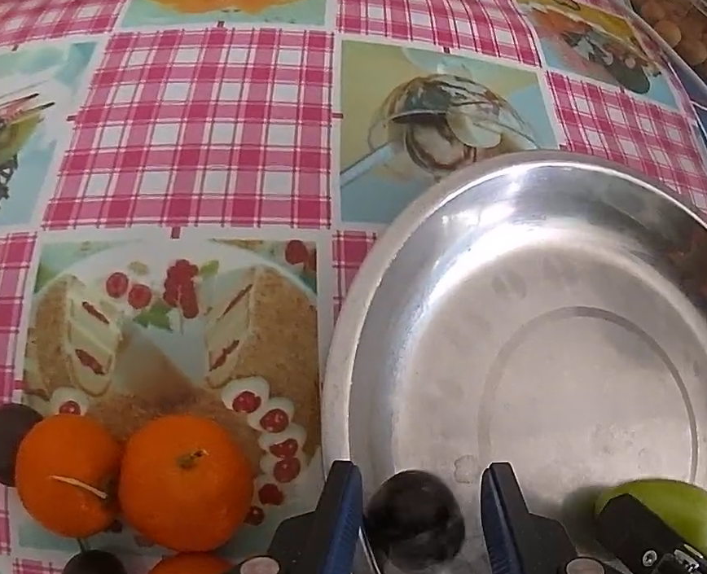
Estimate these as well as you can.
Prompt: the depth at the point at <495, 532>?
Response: 8.7 cm.

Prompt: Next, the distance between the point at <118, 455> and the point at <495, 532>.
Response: 10.5 cm.

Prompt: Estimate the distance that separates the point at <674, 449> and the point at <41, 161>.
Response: 30.8 cm.

